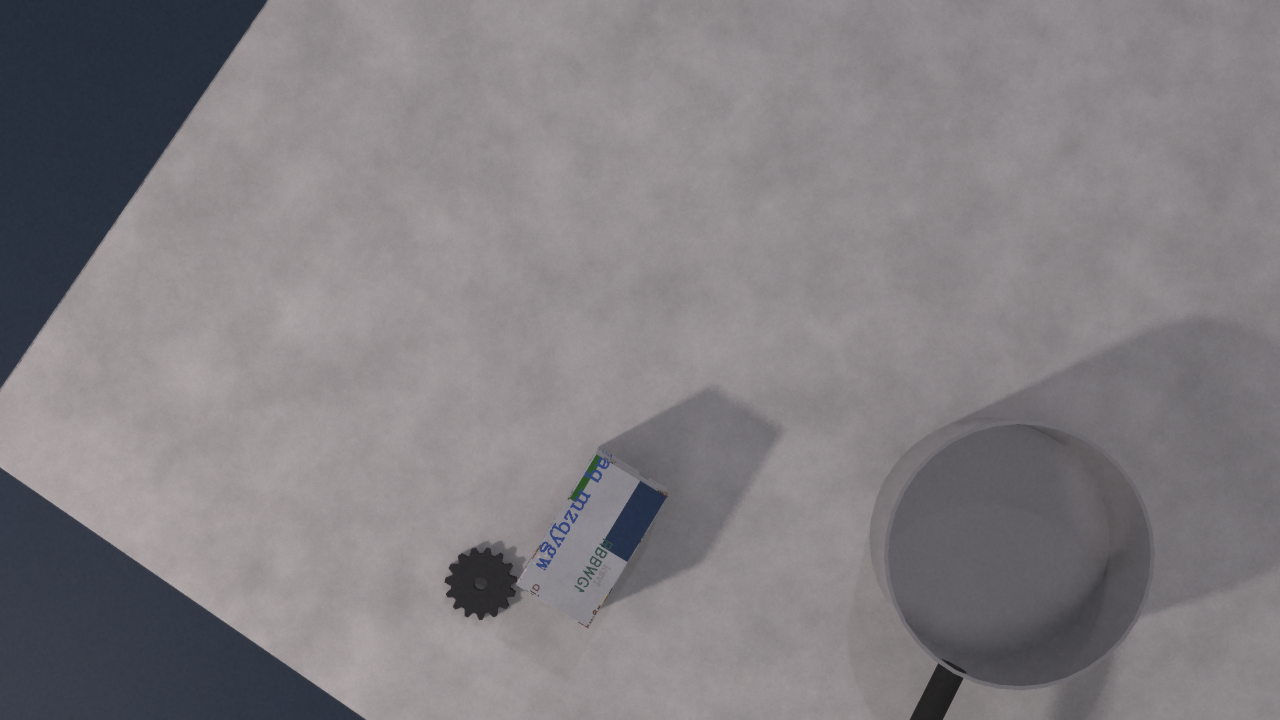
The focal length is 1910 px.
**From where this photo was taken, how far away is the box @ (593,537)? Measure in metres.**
1.44 m.

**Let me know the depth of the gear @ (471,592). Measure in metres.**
1.51 m.

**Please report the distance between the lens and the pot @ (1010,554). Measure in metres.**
1.52 m.

